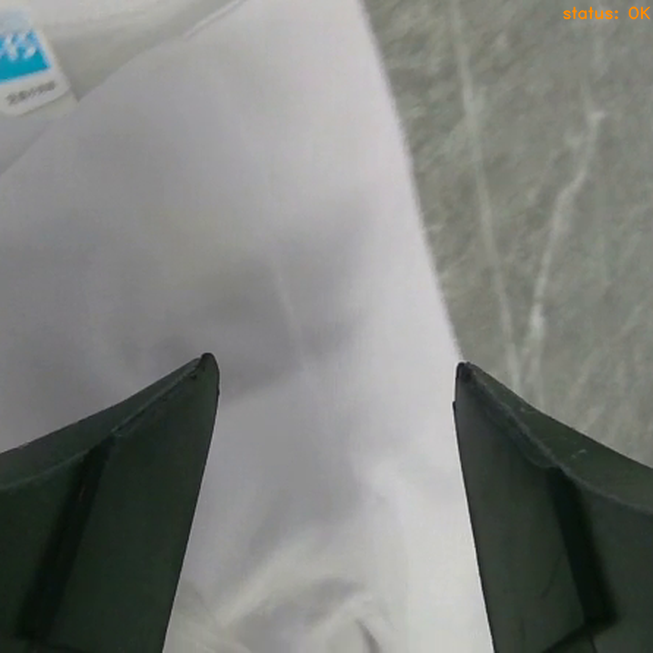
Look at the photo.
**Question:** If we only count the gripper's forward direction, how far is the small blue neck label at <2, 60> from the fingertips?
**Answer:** 5.9 cm.

